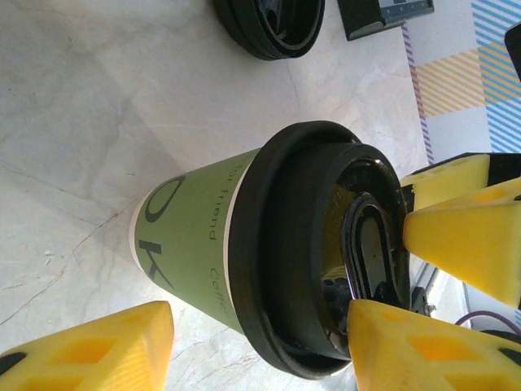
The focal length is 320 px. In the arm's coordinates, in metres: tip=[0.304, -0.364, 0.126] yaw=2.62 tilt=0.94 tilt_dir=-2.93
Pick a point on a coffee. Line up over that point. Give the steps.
Coffee: at (203, 235)
Spot straight below the gripper: (258, 317)
Offset right in the picture ≈ -0.007 m
Offset up in the picture ≈ 0.024 m
Picture right, in the arm's axes = (cos(yaw), sin(yaw)) = (cos(2.62), sin(2.62)) = (-0.867, 0.498)
Picture up, in the arm's axes = (-sin(yaw), cos(yaw)) = (-0.498, -0.867)
Move = offset right · picture right + offset up · picture up = -0.007 · (-0.867, 0.498) + 0.024 · (-0.498, -0.867) = (-0.006, -0.024) m
New position = tip + move = (0.304, -0.364) + (-0.006, -0.024) = (0.298, -0.388) m
Length of the move = √((-0.006)² + (-0.024)²) = 0.025 m
Lined up before moving (within 0.02 m)? 0.025 ≥ 0.02, so no
